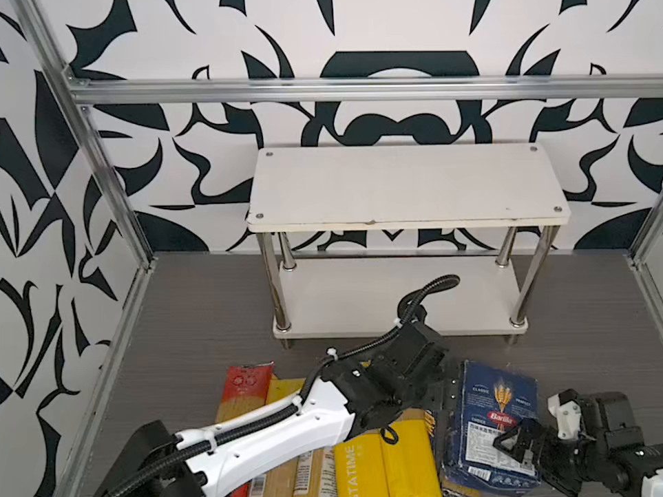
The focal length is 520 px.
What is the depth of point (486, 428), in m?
0.862
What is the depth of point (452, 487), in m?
0.849
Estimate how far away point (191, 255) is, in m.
1.262
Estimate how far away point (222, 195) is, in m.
1.135
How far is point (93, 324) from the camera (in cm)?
101.2
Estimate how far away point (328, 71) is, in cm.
94.0
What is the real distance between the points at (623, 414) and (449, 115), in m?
0.640
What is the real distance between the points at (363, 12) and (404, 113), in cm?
20.3
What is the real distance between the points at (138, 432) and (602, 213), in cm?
108.2
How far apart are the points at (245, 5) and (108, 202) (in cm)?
51.8
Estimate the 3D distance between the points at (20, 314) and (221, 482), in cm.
60.9
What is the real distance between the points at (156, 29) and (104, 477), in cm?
75.4
